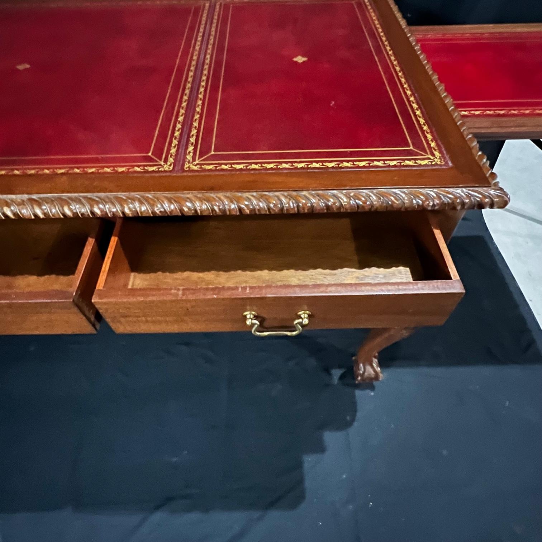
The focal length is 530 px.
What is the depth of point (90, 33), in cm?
109.4
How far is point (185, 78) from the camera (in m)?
0.98
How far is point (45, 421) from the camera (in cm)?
114.6
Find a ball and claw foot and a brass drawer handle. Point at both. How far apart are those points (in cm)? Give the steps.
Ball and claw foot: at (371, 352), depth ≈ 107.6 cm
Brass drawer handle: at (276, 333), depth ≈ 85.0 cm
Offset in the image plane ≈ 20.6 cm
Depth offset = 107.6 - 85.0 = 22.6 cm
Total distance = sqrt(offset in the image plane^2 + depth offset^2) = sqrt(20.6^2 + 22.6^2) = 30.6 cm
